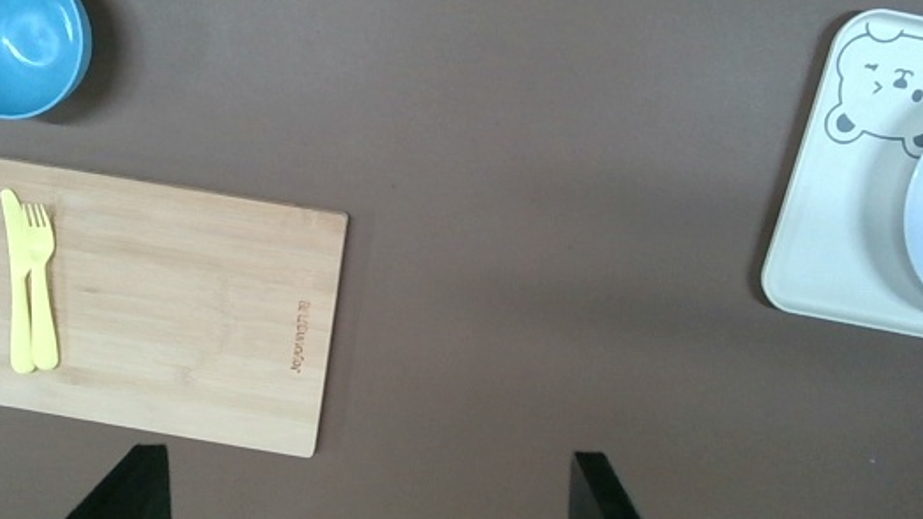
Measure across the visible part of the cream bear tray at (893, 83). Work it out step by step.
Physical size ≈ 26.7 cm
Opposite edges: (863, 324), (920, 18)
Apparent size = √((920 - 863)² + (324 - 18)²) = 311 px
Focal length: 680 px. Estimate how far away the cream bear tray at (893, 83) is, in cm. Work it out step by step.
Distance from the camera = focal length · physical size / apparent size = 680 · 26.7 / 311 = 58.4 cm
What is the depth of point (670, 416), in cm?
64.2
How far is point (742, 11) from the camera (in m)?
0.569
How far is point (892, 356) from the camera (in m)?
0.625
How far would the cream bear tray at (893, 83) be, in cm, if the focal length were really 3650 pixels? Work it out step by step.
Distance from the camera = focal length · physical size / apparent size = 3650 · 26.7 / 311 = 313.4 cm
